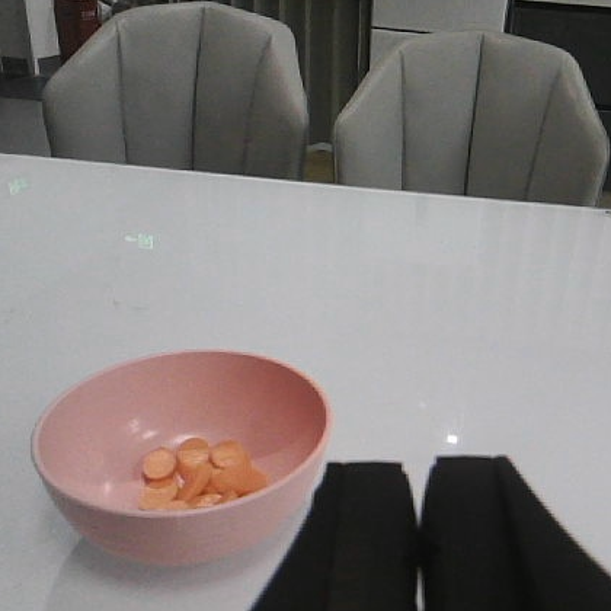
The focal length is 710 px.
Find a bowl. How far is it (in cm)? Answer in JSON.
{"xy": [154, 400], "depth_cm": 38.5}
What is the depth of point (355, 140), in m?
1.259
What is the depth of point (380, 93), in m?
1.277
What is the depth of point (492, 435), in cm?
45.0
